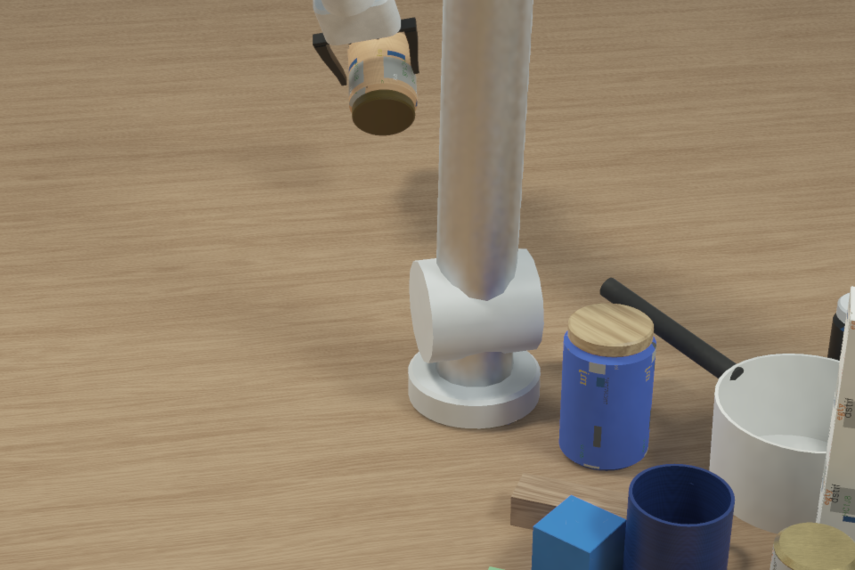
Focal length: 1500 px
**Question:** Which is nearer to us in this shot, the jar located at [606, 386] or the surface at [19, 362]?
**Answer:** the jar located at [606, 386]

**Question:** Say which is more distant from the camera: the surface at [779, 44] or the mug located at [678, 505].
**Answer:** the surface at [779, 44]

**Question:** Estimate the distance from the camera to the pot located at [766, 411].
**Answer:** 148 centimeters

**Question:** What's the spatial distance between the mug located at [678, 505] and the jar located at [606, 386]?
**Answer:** 15 centimeters

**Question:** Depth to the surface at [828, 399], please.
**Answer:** 146 centimeters

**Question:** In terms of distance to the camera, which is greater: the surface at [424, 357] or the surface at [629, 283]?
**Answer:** the surface at [629, 283]

